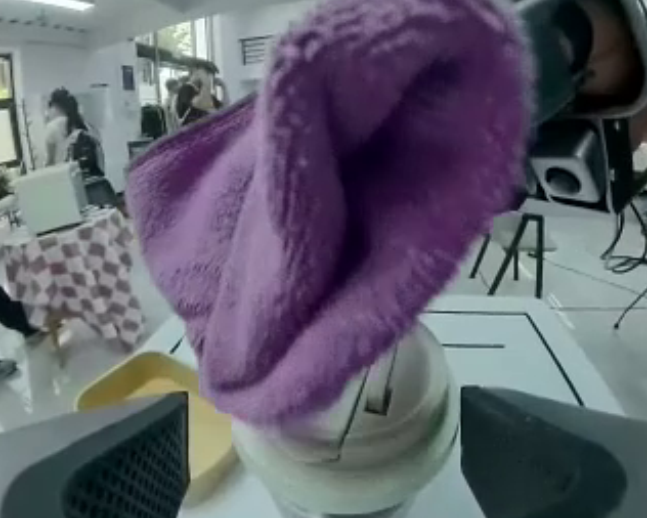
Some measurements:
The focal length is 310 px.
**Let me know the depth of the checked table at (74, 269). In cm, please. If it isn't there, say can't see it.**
126 cm.

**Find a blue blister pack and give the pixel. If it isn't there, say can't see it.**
can't see it

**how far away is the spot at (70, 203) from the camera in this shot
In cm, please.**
124 cm.

